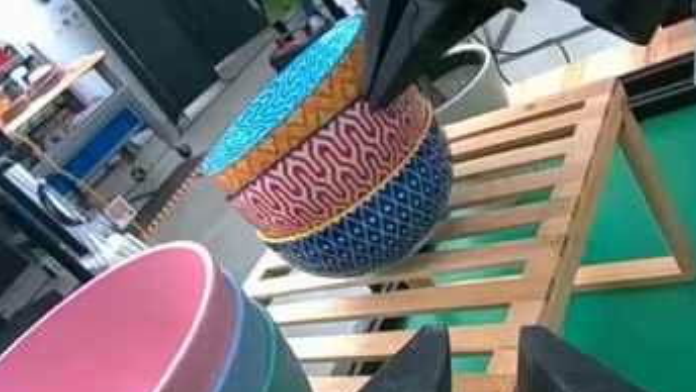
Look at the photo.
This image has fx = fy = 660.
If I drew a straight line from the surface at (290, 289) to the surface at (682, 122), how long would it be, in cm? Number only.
40
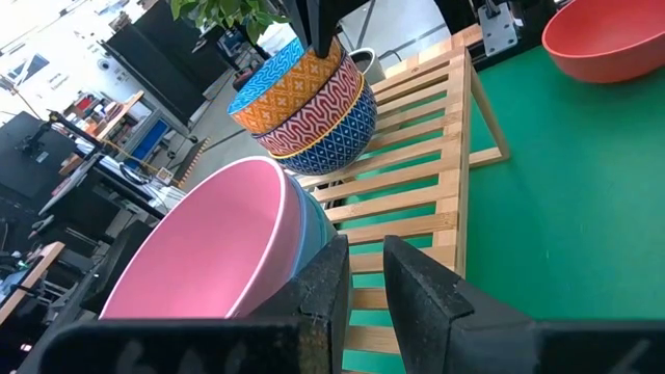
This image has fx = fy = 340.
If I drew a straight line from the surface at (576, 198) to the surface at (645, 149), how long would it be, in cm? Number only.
8
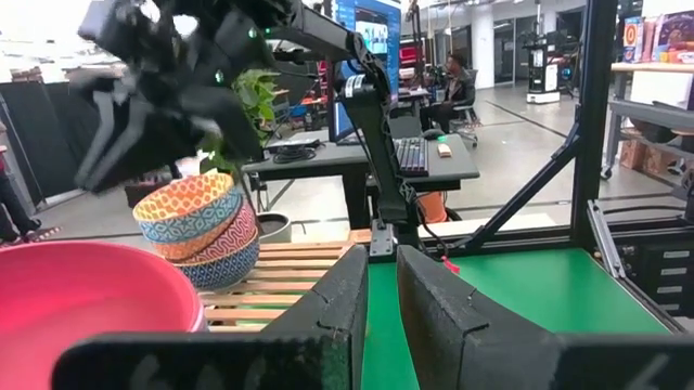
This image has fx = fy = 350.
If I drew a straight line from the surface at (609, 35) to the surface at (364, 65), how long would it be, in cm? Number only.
42
